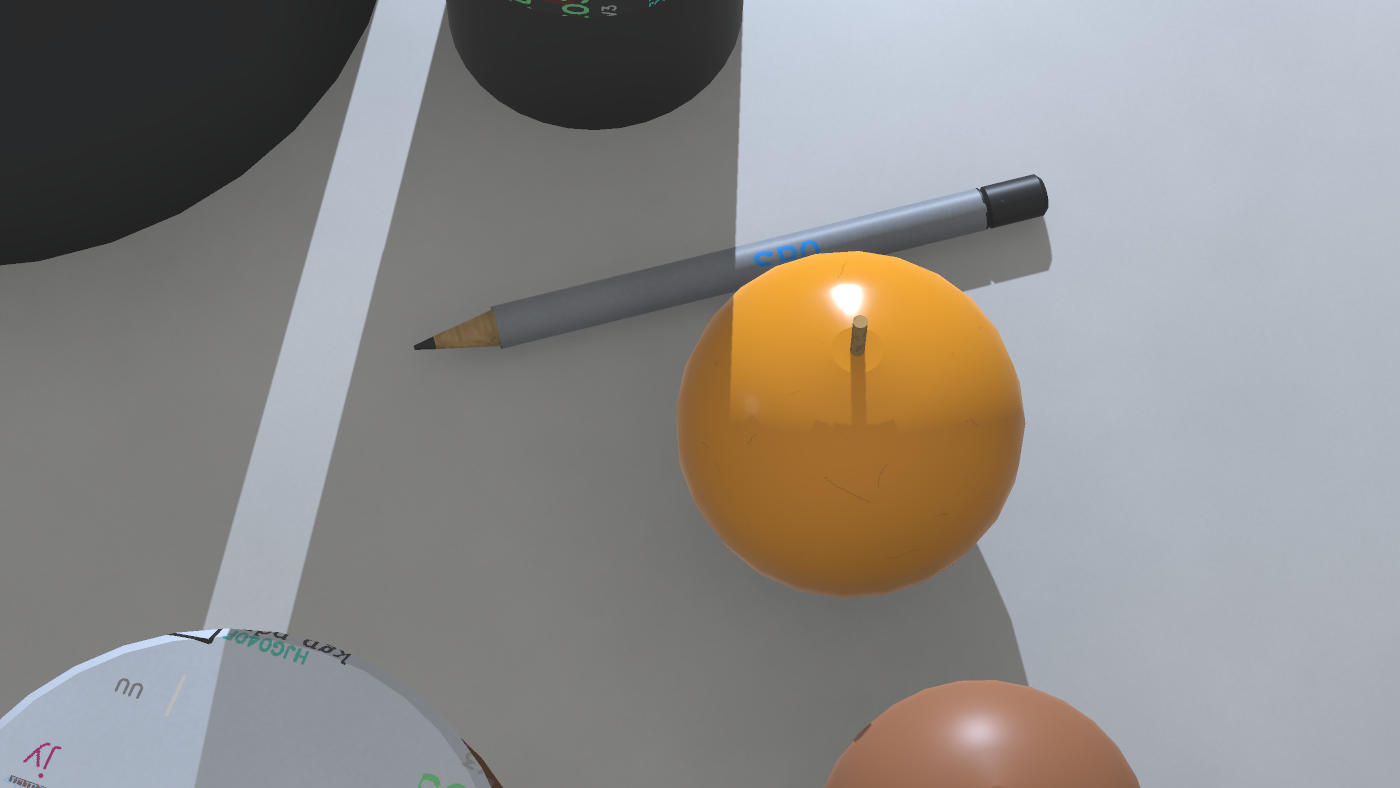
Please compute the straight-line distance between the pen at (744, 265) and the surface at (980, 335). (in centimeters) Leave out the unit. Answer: 6.8
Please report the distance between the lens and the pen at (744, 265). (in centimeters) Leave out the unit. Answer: 58.2
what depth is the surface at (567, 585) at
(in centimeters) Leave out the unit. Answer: 56.0
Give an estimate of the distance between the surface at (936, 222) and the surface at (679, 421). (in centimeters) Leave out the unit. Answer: 7.9
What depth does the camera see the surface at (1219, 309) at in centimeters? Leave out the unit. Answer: 58.7
